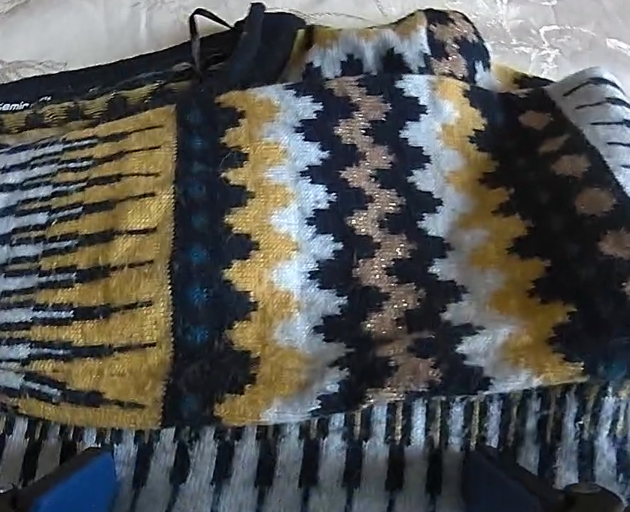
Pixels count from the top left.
[request] What's the straight distance from the spot at pixel column 146, row 123 over to the patterned sweater at column 257, row 254 (metres)?
[reply] 0.072
[request] Checking: how far is the spot at pixel column 146, row 123 from my camera right now (metres)?
[reply] 0.195
[request] the spot at pixel column 192, row 52 further from lens than the patterned sweater at column 257, row 254
Write 1 for yes and 0 for no.
[reply] 1
[request] How far from the spot at pixel column 145, row 248 is the spot at pixel column 134, row 223 (metres)?
[reply] 0.011
[request] i need the depth for the spot at pixel column 145, row 248
I need it in metres.
[reply] 0.165
[request] What's the range from the camera to the spot at pixel column 20, row 292 (metres)?
[reply] 0.158
